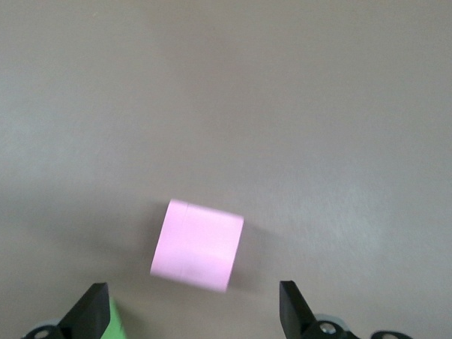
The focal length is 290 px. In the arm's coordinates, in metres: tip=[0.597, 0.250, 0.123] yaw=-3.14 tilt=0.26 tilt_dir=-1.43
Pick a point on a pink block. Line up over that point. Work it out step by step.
Pink block: at (196, 244)
Where the gripper would land: (202, 267)
Error right in the image ≈ -0.005 m
Error up in the image ≈ 0.018 m
Image right, in the arm's axes = (cos(yaw), sin(yaw)) = (cos(-3.14), sin(-3.14)) = (-1.000, -0.002)
Image up, in the arm's axes = (-sin(yaw), cos(yaw)) = (0.002, -1.000)
Move = error right × image right + error up × image up = -0.005 × (-1.000, -0.002) + 0.018 × (0.002, -1.000) = (0.005, -0.018) m
Target = tip + move = (0.597, 0.250) + (0.005, -0.018) = (0.602, 0.232) m
Length of the move = √(0.005² + (-0.018)²) = 0.019 m
Lined up to begin with (within 0.02 m)? 0.019 < 0.02, so yes
